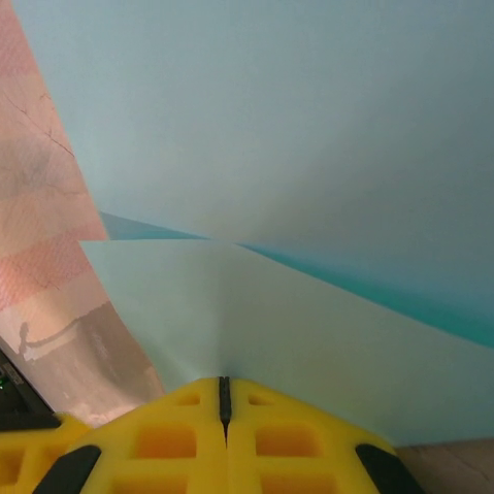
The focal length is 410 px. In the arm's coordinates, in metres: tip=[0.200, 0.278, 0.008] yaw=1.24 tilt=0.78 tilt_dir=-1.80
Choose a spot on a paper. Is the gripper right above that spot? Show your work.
Paper: pixel (210, 307)
Where the gripper would land: (235, 394)
Gap right in the picture ≈ -0.006 m
Gap up in the picture ≈ 0.022 m
Picture right, in the arm's axes = (cos(yaw), sin(yaw)) = (cos(1.24), sin(1.24)) = (0.325, 0.946)
Picture up, in the arm's axes = (-sin(yaw), cos(yaw)) = (-0.946, 0.325)
Move = gap right × picture right + gap up × picture up = -0.006 × (0.325, 0.946) + 0.022 × (-0.946, 0.325) = (-0.023, 0.001) m
Goal = tip + move = (0.200, 0.278) + (-0.023, 0.001) = (0.177, 0.279) m
Distance to move = √((-0.023)² + 0.001²) = 0.023 m
Lined up (within 0.02 m)? 0.023 ≥ 0.02, so no
